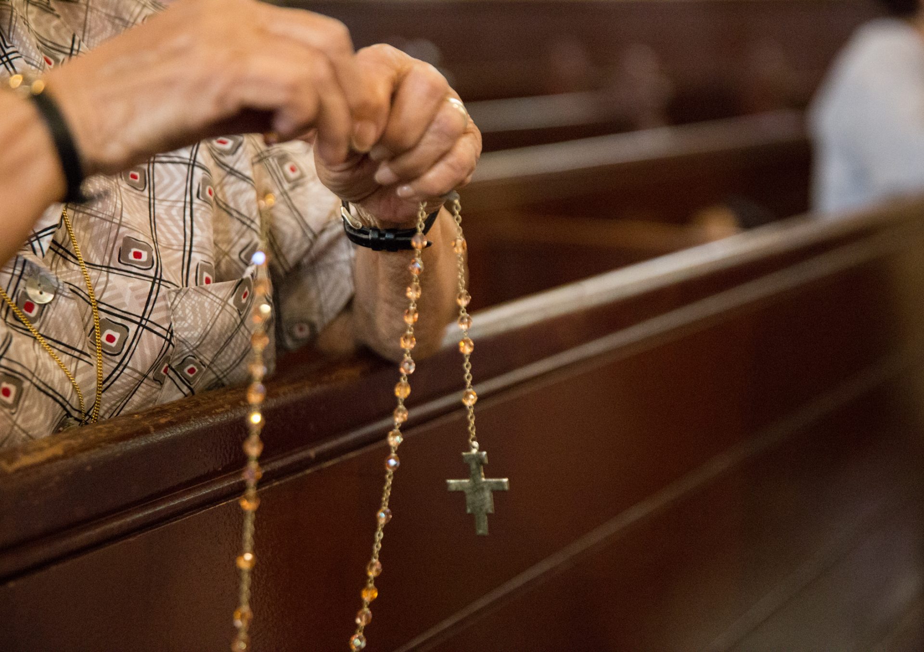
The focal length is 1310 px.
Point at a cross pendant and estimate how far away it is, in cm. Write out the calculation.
Location: (479, 490)
Opposite edges: (474, 451), (484, 535)
Size in pixels = sqrt((484 - 474)^2 + (535 - 451)^2) = 85 px
Real size ≈ 4.2 cm
Distance = focal length * real size / size in pixels = 1310 * 4.2 / 85 = 64.7 cm
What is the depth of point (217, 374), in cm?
73.0
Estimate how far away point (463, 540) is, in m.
0.77
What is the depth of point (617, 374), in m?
0.92
